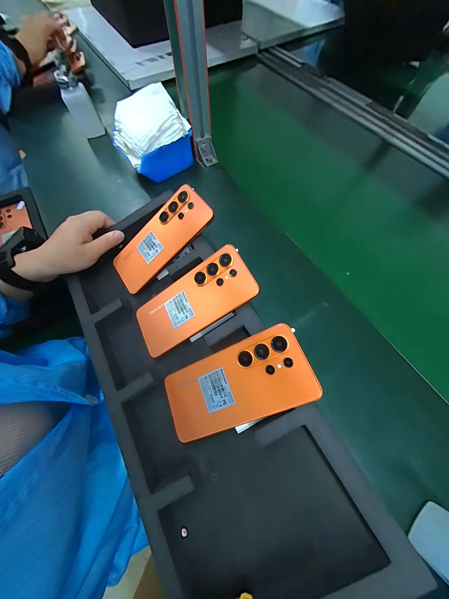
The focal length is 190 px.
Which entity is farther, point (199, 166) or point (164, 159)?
point (199, 166)

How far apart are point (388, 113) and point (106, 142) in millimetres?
768

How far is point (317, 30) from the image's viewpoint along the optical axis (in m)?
0.752

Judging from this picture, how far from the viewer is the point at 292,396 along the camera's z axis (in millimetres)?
184

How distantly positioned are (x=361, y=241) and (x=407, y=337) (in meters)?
0.332

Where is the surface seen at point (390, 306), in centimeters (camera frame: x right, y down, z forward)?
(53.3, 2.4, 61.1)

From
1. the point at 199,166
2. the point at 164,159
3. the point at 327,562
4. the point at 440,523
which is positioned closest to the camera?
the point at 327,562

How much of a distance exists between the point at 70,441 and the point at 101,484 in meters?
0.095

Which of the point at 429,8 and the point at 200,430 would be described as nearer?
the point at 200,430

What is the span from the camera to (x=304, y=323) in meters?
0.296

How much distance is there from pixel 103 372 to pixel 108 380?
0.043 feet

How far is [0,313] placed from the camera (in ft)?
0.870

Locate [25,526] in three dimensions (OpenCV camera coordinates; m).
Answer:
(-0.144, 0.164, 0.138)

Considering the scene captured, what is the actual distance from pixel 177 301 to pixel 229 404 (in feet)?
0.455

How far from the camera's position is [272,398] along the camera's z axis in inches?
7.51

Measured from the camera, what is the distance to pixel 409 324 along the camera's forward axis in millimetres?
594

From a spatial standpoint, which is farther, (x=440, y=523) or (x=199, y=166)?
(x=199, y=166)

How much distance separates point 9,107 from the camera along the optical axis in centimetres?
54.3

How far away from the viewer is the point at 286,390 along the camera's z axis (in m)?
0.187

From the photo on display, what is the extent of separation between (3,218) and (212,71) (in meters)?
0.800

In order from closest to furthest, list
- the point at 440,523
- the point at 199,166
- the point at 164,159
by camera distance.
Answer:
the point at 440,523 < the point at 164,159 < the point at 199,166

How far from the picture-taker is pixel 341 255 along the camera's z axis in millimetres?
615

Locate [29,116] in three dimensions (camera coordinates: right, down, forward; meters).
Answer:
(-0.564, -0.527, 0.549)
